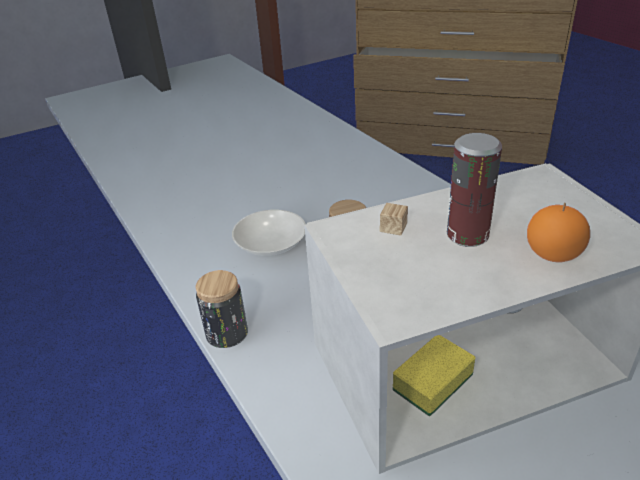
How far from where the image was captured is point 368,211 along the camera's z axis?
0.80 m

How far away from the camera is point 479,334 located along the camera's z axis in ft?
2.94

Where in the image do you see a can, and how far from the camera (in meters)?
[473,188], 0.664 meters

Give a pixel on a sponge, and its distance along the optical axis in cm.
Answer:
(433,374), 78.8 cm

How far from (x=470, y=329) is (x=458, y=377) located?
0.13m

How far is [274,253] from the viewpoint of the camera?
1.07 m

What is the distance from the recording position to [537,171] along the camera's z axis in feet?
2.81

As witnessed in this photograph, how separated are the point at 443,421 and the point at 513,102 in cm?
189.4

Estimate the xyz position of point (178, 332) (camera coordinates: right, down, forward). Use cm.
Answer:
(-44.5, 29.1, 180.6)

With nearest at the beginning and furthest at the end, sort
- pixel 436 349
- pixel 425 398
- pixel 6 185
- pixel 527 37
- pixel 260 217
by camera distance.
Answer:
pixel 425 398, pixel 436 349, pixel 260 217, pixel 527 37, pixel 6 185

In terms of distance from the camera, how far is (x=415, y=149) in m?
2.63

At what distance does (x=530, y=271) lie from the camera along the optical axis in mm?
674

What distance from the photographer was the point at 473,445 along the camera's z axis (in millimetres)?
750

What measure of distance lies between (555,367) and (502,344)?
3.17 inches

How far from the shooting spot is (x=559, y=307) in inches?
36.33

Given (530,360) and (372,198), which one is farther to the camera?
(372,198)

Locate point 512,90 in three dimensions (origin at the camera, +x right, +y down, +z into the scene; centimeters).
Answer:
(77.9, -60.5, 232.4)

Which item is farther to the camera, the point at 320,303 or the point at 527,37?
the point at 527,37

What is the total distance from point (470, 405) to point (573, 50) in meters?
3.52
